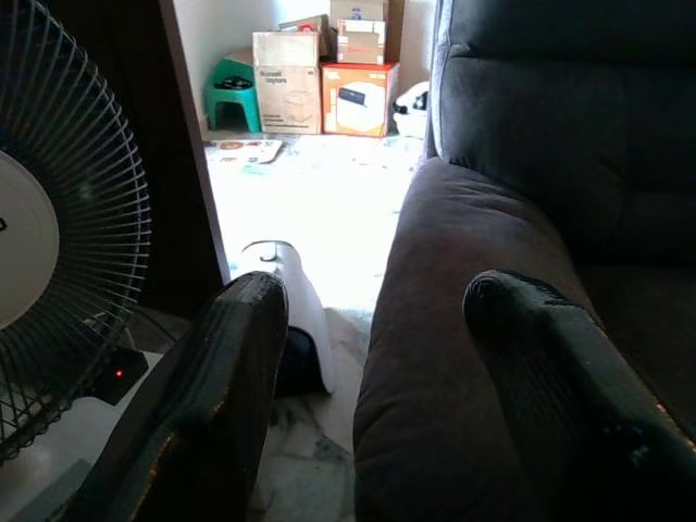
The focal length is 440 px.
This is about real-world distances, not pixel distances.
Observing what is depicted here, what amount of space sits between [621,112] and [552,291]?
2.471 feet

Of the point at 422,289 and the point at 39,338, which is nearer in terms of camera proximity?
the point at 39,338

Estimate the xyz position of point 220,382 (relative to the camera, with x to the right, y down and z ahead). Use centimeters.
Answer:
(-1.9, 1.7, 6.2)

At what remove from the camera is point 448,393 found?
349 mm

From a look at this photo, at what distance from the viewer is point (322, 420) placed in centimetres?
99.3

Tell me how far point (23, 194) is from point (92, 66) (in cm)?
13.1

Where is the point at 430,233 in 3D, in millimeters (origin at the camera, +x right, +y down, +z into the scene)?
(100, -34, 573)

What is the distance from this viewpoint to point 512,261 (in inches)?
19.91

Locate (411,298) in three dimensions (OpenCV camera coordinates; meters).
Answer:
(0.061, 0.041, 0.458)

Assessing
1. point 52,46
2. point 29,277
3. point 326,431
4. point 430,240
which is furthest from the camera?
point 326,431

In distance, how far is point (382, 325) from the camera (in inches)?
17.76

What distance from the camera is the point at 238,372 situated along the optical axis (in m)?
0.065

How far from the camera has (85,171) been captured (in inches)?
12.27

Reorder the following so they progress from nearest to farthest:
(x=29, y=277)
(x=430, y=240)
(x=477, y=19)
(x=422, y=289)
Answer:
(x=29, y=277)
(x=422, y=289)
(x=430, y=240)
(x=477, y=19)

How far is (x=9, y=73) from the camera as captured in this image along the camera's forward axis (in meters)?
0.257

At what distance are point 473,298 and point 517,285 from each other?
17 millimetres

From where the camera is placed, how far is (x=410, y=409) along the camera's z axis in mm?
347

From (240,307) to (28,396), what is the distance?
0.340 meters

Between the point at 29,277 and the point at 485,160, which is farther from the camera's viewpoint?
the point at 485,160

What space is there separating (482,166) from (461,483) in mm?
557

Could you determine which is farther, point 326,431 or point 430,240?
point 326,431

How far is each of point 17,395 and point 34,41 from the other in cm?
24.5

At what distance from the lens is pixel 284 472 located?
35.44 inches
